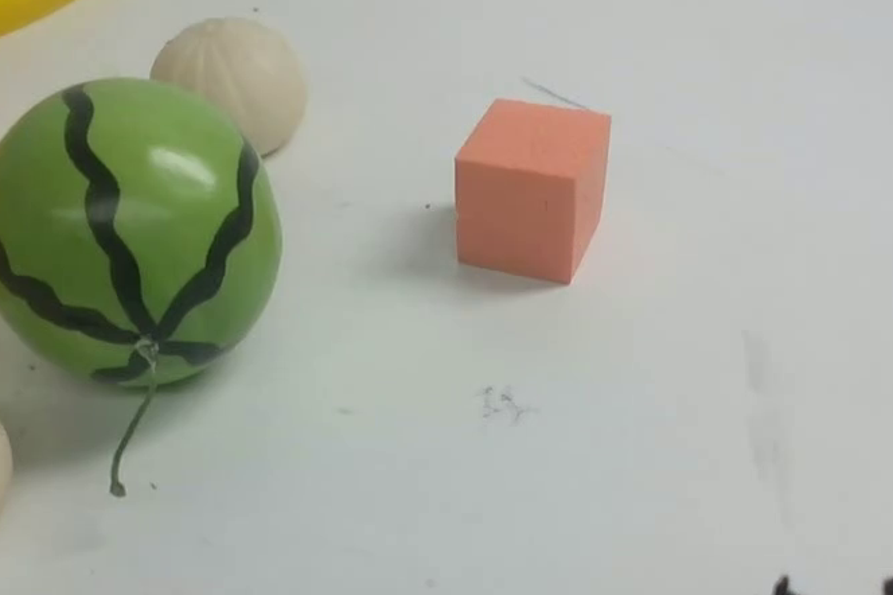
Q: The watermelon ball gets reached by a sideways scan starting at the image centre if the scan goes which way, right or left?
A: left
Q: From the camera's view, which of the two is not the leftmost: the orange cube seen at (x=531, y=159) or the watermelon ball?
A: the orange cube
